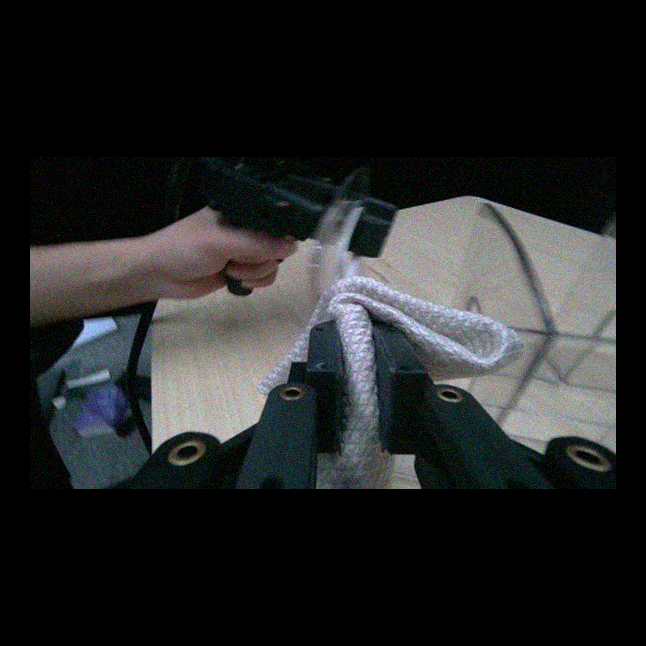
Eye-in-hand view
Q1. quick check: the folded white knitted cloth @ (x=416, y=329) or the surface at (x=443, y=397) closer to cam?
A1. The surface at (x=443, y=397).

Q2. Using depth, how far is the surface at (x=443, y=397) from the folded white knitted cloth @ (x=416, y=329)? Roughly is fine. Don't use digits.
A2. Thirty-three millimetres.

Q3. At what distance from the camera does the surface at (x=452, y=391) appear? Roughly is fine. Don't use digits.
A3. Sixty-nine millimetres.

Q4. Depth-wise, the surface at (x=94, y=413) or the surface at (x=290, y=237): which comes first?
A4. The surface at (x=290, y=237).

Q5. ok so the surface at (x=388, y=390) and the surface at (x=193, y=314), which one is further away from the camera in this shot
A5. The surface at (x=193, y=314).

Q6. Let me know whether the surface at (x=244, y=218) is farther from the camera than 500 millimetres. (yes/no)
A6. No.

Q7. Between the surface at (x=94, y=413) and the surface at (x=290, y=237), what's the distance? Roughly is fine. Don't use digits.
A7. One thousand seventy-two millimetres.

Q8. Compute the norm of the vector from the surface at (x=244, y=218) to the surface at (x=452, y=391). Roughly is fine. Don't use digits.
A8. One hundred seventy-two millimetres.

